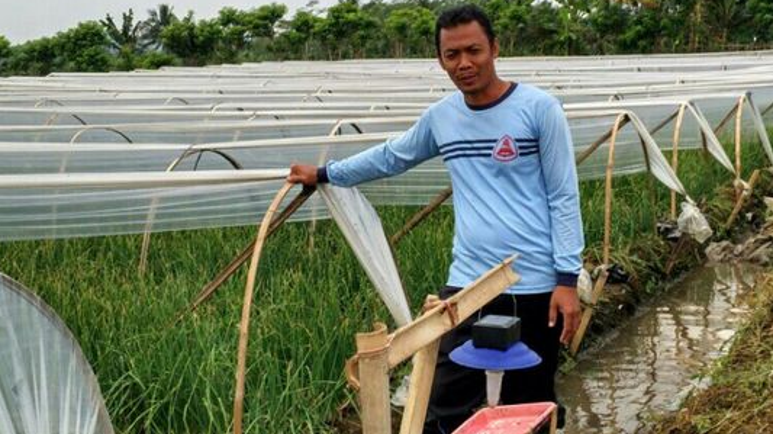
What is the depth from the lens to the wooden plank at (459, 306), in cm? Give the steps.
Edges: (387, 350), (512, 262)
Physical size parallel to the image plane ≈ 36.4 cm
Size in the image = √((512 − 387)² + (350 − 262)²) = 153 px
Focal length ≈ 930 px
Distance = focal length × physical size / size in the image = 930 × 36.4 / 153 = 221.3 cm
